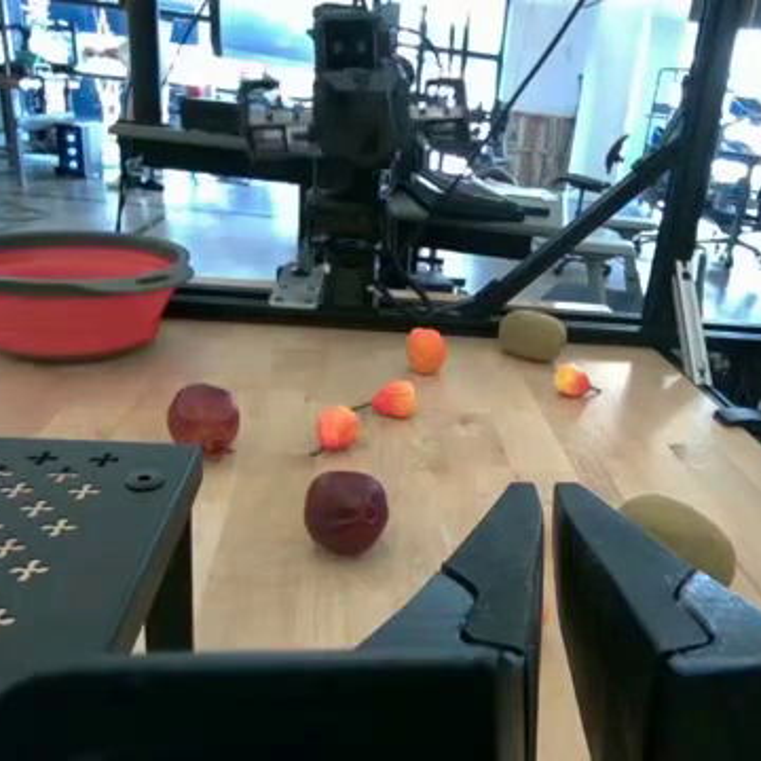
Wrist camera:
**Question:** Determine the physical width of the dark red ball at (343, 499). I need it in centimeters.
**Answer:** 4.5 centimeters

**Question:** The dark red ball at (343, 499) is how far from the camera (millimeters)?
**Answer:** 369 millimeters

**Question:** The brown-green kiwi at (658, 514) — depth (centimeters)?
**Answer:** 37.6 centimeters

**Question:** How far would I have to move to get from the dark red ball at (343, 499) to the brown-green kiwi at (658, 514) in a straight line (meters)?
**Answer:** 0.172 meters

